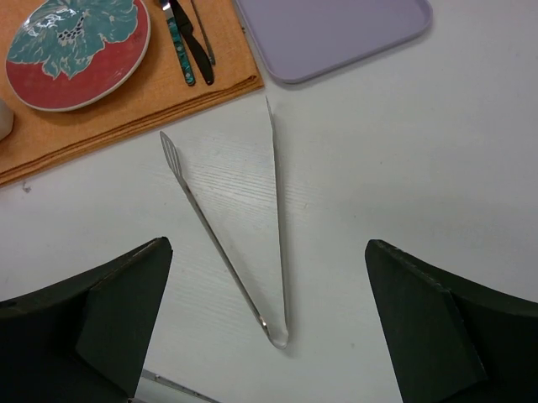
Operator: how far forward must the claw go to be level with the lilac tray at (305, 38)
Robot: 13.8in
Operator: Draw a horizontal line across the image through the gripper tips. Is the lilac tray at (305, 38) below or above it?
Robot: above
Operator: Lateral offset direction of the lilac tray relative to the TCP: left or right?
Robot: right
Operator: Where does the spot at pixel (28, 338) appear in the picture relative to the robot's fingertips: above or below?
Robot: below
